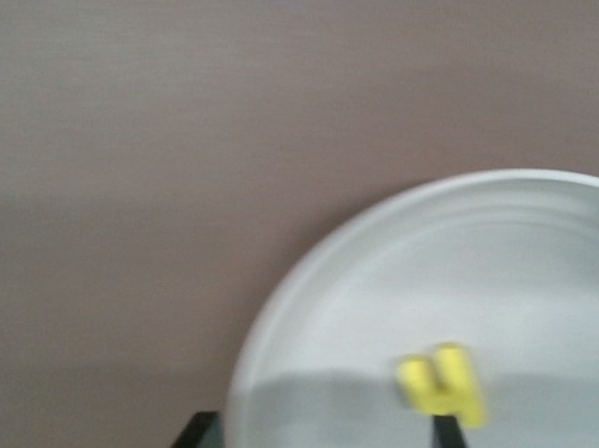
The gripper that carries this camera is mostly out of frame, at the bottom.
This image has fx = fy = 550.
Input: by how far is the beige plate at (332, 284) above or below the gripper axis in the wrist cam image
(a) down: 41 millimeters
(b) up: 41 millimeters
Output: (b)
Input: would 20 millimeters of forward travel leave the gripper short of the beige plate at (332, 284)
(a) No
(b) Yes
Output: (b)
